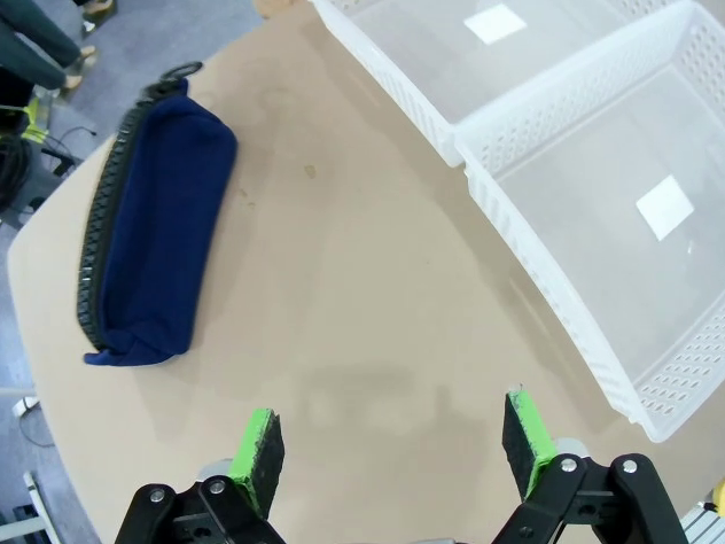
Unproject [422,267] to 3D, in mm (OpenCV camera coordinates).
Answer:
(42, -3, 290)

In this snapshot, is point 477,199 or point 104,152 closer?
point 477,199

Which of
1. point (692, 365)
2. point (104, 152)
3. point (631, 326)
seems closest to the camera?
point (692, 365)

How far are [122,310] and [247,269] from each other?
0.334 feet

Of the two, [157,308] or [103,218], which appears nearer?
[103,218]

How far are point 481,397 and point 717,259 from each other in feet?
0.741

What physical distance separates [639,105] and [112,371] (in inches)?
20.42

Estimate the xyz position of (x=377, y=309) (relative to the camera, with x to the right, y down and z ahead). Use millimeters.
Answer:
(11, 26, 290)

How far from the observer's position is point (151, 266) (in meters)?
0.276

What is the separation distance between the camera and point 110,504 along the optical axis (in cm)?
29.4

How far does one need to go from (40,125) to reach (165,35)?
2.753ft

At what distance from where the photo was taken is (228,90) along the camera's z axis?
35.5 centimetres

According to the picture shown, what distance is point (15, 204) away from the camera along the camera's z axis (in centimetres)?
106.0

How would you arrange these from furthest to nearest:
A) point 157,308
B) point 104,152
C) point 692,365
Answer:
1. point 104,152
2. point 157,308
3. point 692,365

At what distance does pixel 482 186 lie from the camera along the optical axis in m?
0.240

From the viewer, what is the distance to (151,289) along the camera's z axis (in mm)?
277

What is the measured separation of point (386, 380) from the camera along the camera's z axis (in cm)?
28.0

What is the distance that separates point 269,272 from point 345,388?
0.342 feet

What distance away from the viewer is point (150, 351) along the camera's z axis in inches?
10.96

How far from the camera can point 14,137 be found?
1.024m

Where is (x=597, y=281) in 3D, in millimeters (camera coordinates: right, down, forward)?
(166, 7, 261)

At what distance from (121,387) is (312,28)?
37.9 centimetres

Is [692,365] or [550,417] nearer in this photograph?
[692,365]
